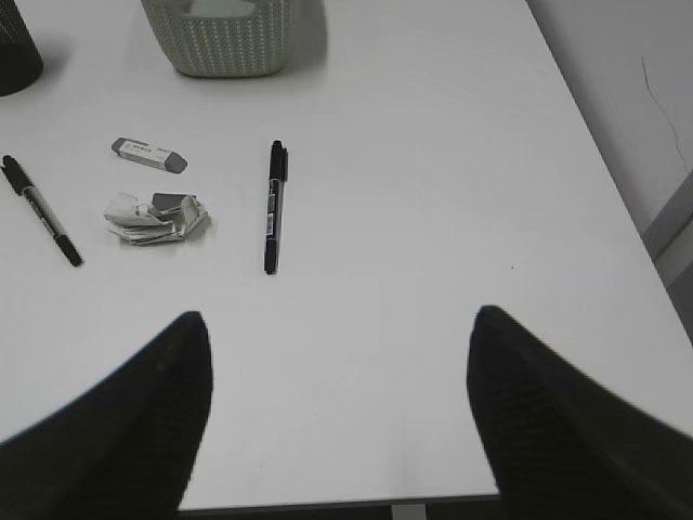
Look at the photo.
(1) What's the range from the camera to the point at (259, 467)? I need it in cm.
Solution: ~31.5 cm
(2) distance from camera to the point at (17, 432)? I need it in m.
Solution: ~0.322 m
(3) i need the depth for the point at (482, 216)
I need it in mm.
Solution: ~437 mm
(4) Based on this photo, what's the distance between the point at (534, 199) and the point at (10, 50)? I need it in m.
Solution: ~0.493 m
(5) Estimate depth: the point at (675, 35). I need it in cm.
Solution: ~44.1 cm
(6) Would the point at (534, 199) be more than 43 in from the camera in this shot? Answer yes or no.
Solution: no
